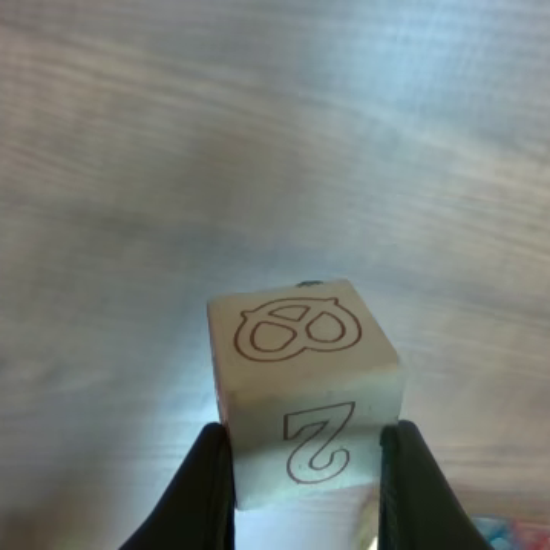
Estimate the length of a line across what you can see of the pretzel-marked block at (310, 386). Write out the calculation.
True size ≈ 3.9 cm
Edges: (295, 288), (326, 489)
Size in pixels = sqrt((326 - 295)^2 + (489 - 288)^2) = 203 px
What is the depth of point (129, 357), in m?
0.265
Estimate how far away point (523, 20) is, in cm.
21.5
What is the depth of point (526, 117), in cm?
22.8
